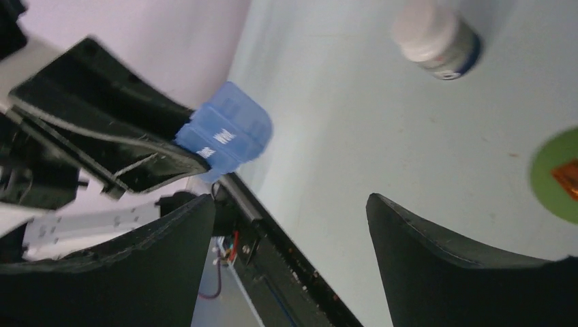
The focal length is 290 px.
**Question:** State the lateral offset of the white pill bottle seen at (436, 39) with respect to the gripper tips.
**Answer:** Right: 11.8 centimetres

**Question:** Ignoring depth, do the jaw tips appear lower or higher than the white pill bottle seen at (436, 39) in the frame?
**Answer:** Lower

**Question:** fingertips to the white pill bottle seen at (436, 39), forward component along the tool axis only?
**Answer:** ~14.7 centimetres

